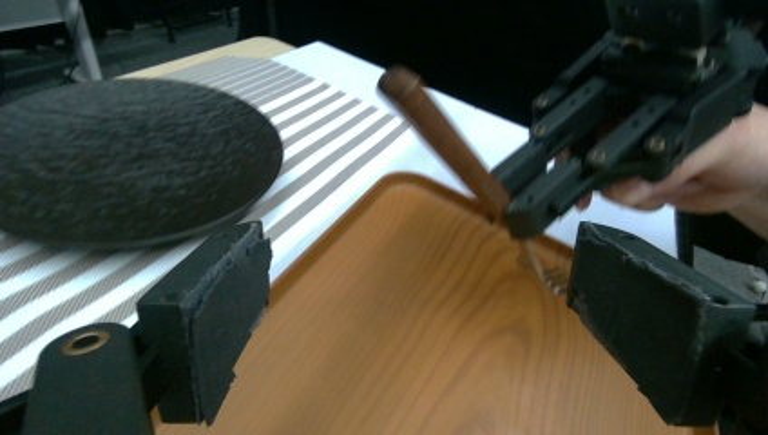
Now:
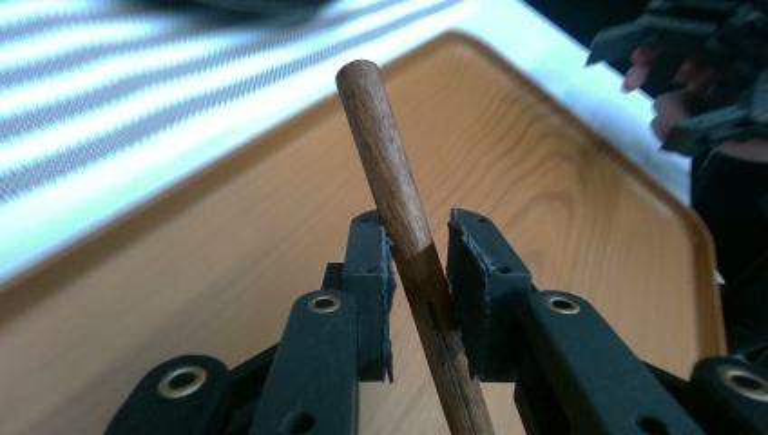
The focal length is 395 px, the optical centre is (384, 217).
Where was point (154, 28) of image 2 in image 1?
[101, 273]
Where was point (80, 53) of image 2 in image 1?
[31, 325]
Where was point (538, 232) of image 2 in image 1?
[488, 384]
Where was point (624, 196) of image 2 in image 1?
hidden
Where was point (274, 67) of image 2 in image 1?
hidden
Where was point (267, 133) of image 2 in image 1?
hidden
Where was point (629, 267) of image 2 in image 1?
[602, 395]
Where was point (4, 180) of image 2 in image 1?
out of view
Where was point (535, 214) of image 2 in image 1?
[483, 361]
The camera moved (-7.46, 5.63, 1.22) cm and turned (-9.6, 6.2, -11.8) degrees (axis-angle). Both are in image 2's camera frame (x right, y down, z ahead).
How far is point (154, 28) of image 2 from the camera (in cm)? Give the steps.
Match in image 1: (101, 273)
Lens distortion: small
Without the rotation = (101, 273) rotated by (9.6, -6.2, 11.8) degrees = (31, 140)
Parallax in x = 31 - 154 = -123 px
Pixels from centre = 31 - 384 = -353 px
Depth = (focal length · move right - pixels from centre · move ahead) / parallax = (395 · (-7.46) - (-353) · 1.22) / (-123) = (-2946.7 - (-430.66)) / (-123) = -2516.04 / (-123) = 20.5 cm
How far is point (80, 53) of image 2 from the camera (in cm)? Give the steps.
Match in image 1: (31, 325)
Lens distortion: small
Without the rotation = (31, 325) rotated by (9.6, -6.2, 11.8) degrees = (-57, 180)
Parallax in x = -57 - 80 = -137 px
Pixels from centre = -57 - 384 = -441 px
Depth = (focal length · move right - pixels from centre · move ahead) / parallax = (395 · (-7.46) - (-441) · 1.22) / (-137) = (-2946.7 - (-538.02)) / (-137) = -2408.68 / (-137) = 17.6 cm
